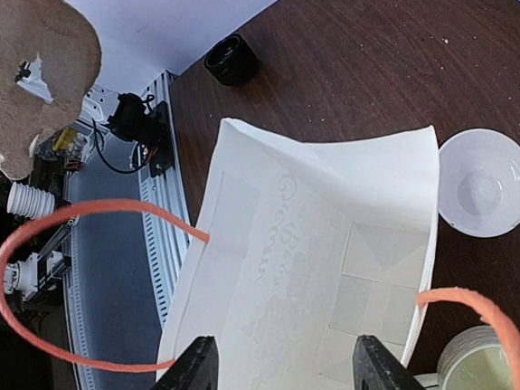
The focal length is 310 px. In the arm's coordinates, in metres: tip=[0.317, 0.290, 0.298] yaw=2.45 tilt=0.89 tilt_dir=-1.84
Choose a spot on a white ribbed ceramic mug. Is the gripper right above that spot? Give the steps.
White ribbed ceramic mug: at (471, 379)
Spot straight below the gripper: (395, 312)
Offset right in the picture ≈ 0.089 m
Offset up in the picture ≈ -0.091 m
Picture right, in the arm's axes = (cos(yaw), sin(yaw)) = (cos(2.45), sin(2.45)) = (-0.770, 0.638)
Picture up, in the arm's axes = (-sin(yaw), cos(yaw)) = (-0.638, -0.770)
Move = offset right * picture right + offset up * picture up = 0.089 * (-0.770, 0.638) + (-0.091) * (-0.638, -0.770) = (-0.010, 0.127) m
Target = tip + move = (0.317, 0.290) + (-0.010, 0.127) = (0.307, 0.417) m
Distance to move = sqrt((-0.010)^2 + 0.127^2) = 0.127 m
Lined up (within 0.02 m)? 0.127 >= 0.02, so no
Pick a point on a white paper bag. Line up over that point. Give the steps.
White paper bag: at (316, 260)
Spot straight below the gripper: (395, 312)
Offset right in the picture ≈ -0.063 m
Offset up in the picture ≈ 0.062 m
Picture right, in the arm's axes = (cos(yaw), sin(yaw)) = (cos(2.45), sin(2.45)) = (-0.770, 0.638)
Picture up, in the arm's axes = (-sin(yaw), cos(yaw)) = (-0.638, -0.770)
Move = offset right * picture right + offset up * picture up = -0.063 * (-0.770, 0.638) + 0.062 * (-0.638, -0.770) = (0.009, -0.088) m
Target = tip + move = (0.317, 0.290) + (0.009, -0.088) = (0.326, 0.202) m
Distance to move = sqrt(0.009^2 + (-0.088)^2) = 0.088 m
Lined up before the move (within 0.02 m)? 0.088 >= 0.02, so no
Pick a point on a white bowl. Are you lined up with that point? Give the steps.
White bowl: at (487, 177)
Spot straight below the gripper: (395, 312)
Offset right in the picture ≈ 0.134 m
Offset up in the picture ≈ 0.139 m
Picture right, in the arm's axes = (cos(yaw), sin(yaw)) = (cos(2.45), sin(2.45)) = (-0.770, 0.638)
Picture up, in the arm's axes = (-sin(yaw), cos(yaw)) = (-0.638, -0.770)
Move = offset right * picture right + offset up * picture up = 0.134 * (-0.770, 0.638) + 0.139 * (-0.638, -0.770) = (-0.192, -0.022) m
Target = tip + move = (0.317, 0.290) + (-0.192, -0.022) = (0.125, 0.268) m
Distance to move = sqrt((-0.192)^2 + (-0.022)^2) = 0.193 m
Lined up (within 0.02 m)? 0.193 >= 0.02, so no
